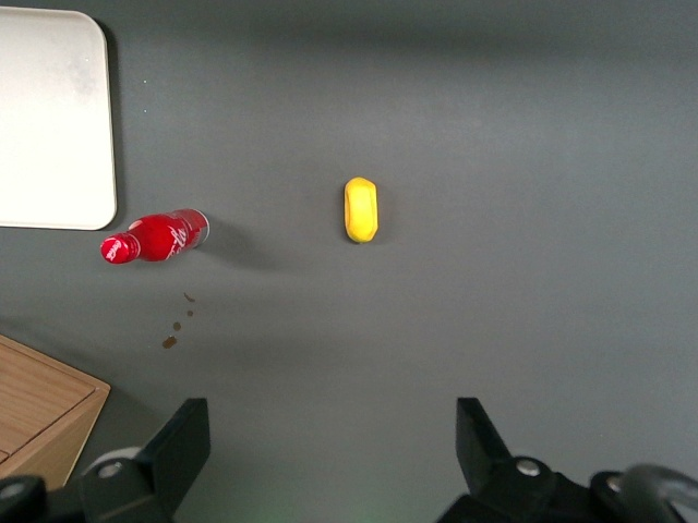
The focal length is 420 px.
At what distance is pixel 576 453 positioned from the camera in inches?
25.47

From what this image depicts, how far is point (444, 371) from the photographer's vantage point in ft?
2.015

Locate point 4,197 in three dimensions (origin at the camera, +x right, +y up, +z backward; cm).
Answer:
(-46.4, 8.5, -55.2)

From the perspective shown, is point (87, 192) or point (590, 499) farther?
point (87, 192)

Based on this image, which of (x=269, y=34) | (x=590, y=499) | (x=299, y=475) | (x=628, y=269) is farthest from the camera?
(x=299, y=475)

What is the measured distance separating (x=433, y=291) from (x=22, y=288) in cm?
57.2

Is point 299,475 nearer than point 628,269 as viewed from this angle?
No

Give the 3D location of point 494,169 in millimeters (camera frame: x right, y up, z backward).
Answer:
(188, 124, -561)

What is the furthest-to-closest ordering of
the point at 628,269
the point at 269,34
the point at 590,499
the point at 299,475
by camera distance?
1. the point at 299,475
2. the point at 628,269
3. the point at 269,34
4. the point at 590,499

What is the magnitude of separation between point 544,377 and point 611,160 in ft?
1.053

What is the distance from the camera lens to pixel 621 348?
61.5 cm

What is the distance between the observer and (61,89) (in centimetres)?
52.9

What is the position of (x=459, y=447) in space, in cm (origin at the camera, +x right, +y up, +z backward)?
(3.3, -5.8, -13.0)

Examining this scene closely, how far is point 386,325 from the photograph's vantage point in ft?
1.964

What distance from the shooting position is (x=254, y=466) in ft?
2.091

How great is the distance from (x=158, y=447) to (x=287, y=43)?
529mm

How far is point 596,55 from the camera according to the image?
536mm

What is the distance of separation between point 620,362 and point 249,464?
578 mm

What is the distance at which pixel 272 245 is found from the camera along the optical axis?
0.573 meters

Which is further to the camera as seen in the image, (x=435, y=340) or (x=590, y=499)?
(x=435, y=340)

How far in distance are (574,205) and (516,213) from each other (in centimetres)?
8.1

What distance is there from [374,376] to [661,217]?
0.460 metres

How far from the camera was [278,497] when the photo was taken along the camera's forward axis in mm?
648
